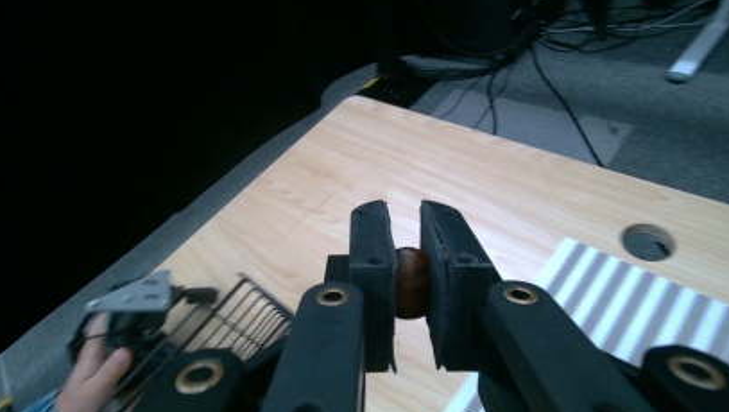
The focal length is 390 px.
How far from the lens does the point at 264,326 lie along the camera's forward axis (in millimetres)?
488

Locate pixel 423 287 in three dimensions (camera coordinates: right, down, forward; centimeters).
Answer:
(1.4, 1.9, 9.0)

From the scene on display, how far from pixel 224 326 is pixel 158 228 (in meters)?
1.083

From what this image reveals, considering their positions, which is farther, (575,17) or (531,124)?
(575,17)

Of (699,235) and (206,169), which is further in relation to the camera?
(206,169)

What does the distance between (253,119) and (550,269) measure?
1269mm

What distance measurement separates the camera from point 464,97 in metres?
1.666

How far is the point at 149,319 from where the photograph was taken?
1.402 feet

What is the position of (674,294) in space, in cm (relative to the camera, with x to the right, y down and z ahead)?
(30.3, 8.7, 37.3)

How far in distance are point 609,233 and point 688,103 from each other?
1267 mm

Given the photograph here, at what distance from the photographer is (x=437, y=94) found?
5.704ft

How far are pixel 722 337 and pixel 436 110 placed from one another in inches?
56.38

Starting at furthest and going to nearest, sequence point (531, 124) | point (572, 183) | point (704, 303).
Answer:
point (531, 124), point (572, 183), point (704, 303)

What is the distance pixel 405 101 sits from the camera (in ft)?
5.775

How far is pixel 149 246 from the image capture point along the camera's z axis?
1.383 meters

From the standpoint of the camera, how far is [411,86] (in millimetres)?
1808

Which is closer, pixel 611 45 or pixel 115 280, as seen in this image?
pixel 115 280

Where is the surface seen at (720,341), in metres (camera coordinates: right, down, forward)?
(0.317, 0.120, 0.339)

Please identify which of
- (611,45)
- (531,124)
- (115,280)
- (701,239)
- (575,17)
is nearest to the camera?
(701,239)

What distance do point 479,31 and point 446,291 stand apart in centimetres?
179.8

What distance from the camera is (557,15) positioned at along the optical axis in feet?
5.735

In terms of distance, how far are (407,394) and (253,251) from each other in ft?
0.996

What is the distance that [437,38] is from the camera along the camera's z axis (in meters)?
1.717
